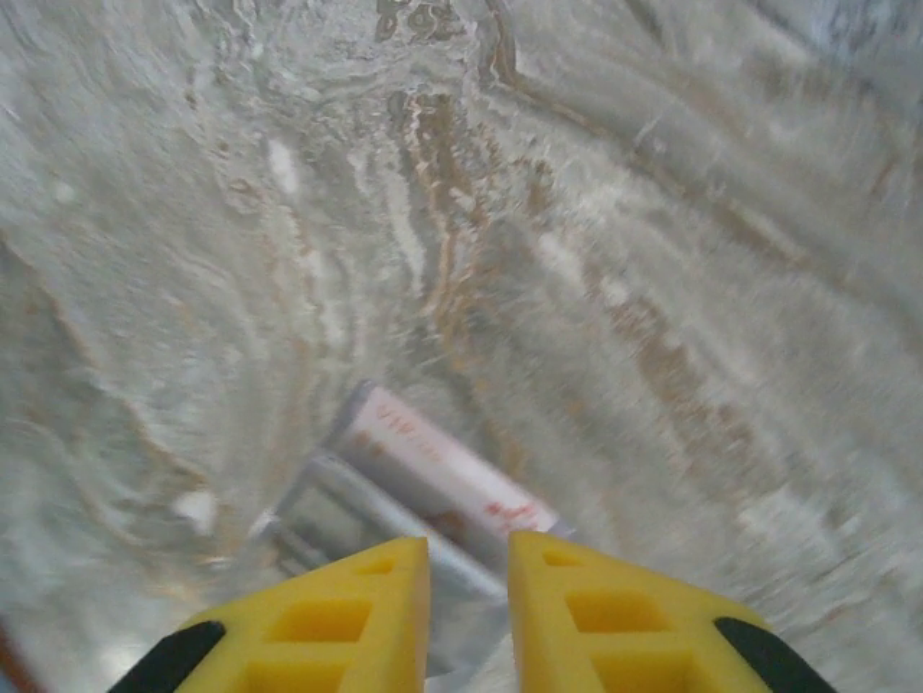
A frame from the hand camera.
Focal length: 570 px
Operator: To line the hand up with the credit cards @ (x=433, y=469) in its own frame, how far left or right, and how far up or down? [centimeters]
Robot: left: 1.3 cm, down: 6.9 cm
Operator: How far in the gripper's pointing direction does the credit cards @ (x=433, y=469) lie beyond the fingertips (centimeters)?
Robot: approximately 11.5 cm
